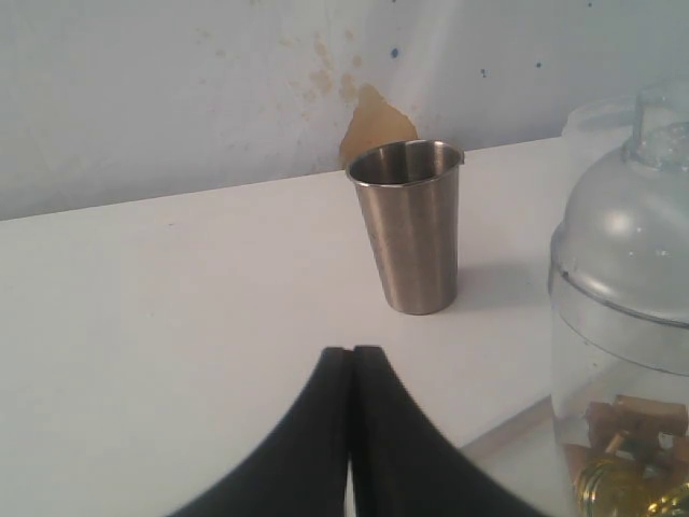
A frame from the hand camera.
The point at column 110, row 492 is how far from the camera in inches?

13.4 inches

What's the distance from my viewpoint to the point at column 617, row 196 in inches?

10.4 inches

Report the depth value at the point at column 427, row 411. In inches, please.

13.9 inches

